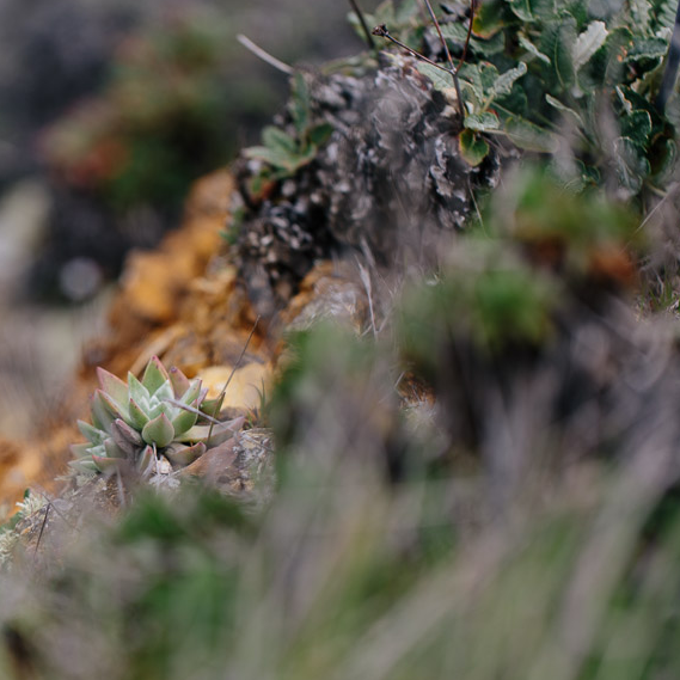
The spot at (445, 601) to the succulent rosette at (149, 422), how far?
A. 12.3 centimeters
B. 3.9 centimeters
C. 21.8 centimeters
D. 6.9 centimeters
C
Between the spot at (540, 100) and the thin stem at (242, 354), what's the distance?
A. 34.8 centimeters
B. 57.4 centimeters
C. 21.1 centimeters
C
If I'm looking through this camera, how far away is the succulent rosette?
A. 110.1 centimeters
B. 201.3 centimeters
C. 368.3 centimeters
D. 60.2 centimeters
D
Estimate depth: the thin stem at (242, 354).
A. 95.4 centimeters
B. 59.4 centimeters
B
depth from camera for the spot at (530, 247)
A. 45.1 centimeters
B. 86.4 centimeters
A
